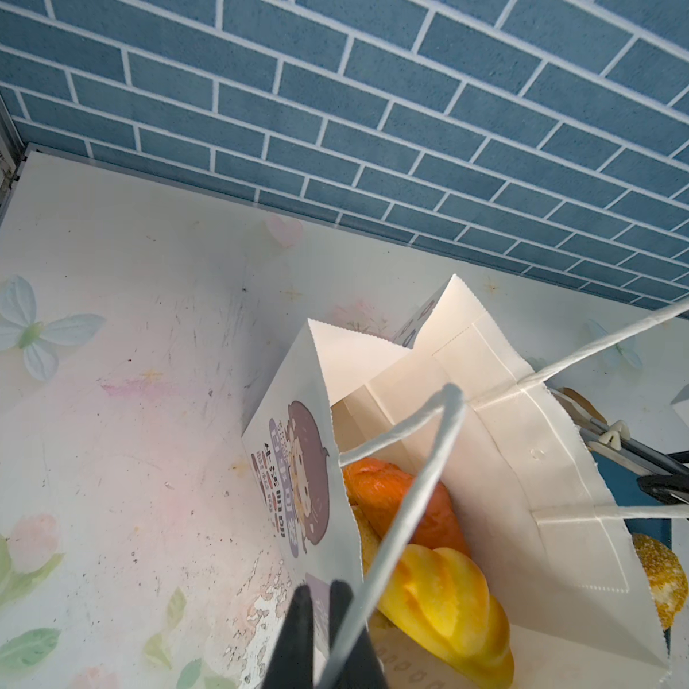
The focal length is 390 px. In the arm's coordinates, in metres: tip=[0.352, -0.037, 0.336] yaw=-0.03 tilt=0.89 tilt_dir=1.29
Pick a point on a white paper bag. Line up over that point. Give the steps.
White paper bag: at (508, 471)
Where the gripper would land: (216, 561)
Error right in the picture ≈ 0.137 m
Error up in the picture ≈ 0.046 m
Picture right, in the arm's axes = (cos(yaw), sin(yaw)) = (cos(-0.03), sin(-0.03)) = (1.000, -0.030)
Picture up, in the arm's axes = (-sin(yaw), cos(yaw)) = (0.030, 1.000)
Move = error right × picture right + error up × picture up = 0.137 × (1.000, -0.030) + 0.046 × (0.030, 1.000) = (0.138, 0.042) m
New position = tip + move = (0.352, -0.037) + (0.138, 0.042) = (0.490, 0.005) m
Distance to move = √(0.138² + 0.042²) = 0.144 m
Lined up to begin with (within 0.02 m)? 0.144 ≥ 0.02, so no
